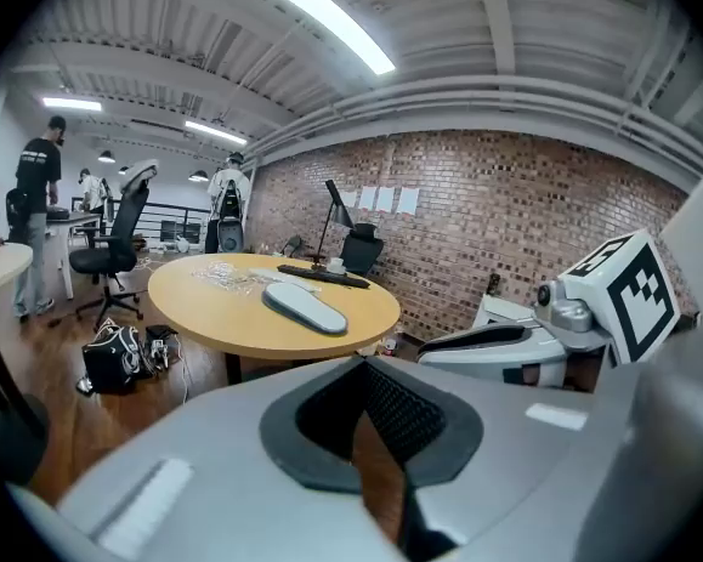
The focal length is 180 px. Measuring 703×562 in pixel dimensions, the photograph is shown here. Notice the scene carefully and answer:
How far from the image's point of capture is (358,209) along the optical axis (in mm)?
2275

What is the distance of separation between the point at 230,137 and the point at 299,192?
1.743 metres

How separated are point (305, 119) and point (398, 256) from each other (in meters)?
2.487

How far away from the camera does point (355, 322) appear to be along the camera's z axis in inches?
20.02

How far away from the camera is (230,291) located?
50.5 cm

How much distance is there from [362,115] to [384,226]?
150.5 centimetres

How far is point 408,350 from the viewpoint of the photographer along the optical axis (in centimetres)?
180.6

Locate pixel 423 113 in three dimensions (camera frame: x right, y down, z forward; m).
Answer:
(0.835, -1.999, 1.596)

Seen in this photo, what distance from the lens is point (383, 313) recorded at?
24.38 inches

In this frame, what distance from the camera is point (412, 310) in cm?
191.7

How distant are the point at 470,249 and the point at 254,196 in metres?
4.997

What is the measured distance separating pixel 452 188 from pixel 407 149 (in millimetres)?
755

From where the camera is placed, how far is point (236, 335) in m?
0.324

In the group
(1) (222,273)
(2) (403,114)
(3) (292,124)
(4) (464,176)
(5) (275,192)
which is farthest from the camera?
(5) (275,192)

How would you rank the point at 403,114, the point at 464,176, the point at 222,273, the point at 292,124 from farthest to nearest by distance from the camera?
the point at 292,124
the point at 403,114
the point at 464,176
the point at 222,273

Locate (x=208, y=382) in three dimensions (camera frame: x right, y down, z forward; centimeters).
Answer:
(-88.7, 63.9, 90.7)

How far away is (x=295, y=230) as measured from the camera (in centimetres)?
314.5

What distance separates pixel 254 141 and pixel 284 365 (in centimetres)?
506.4

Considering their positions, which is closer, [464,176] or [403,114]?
[464,176]

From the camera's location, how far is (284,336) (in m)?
0.366

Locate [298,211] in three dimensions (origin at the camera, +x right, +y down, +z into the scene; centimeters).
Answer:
(-96.3, -122.6, 308.3)

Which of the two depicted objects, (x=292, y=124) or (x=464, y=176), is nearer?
(x=464, y=176)
